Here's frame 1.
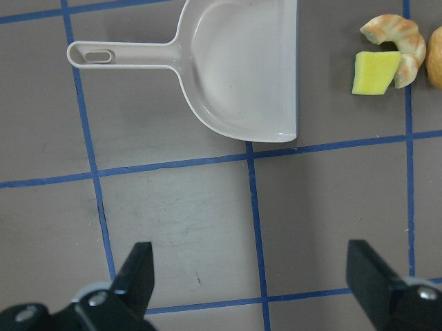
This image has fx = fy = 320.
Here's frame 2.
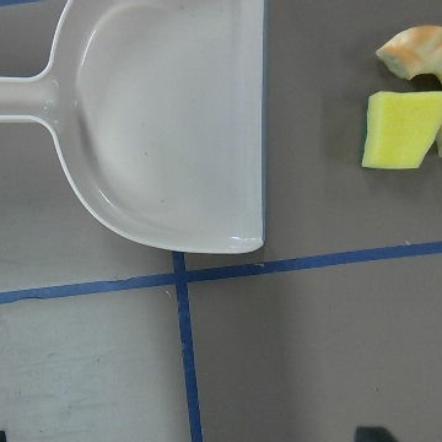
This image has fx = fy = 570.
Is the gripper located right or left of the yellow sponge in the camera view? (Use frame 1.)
left
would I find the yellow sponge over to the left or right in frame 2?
right
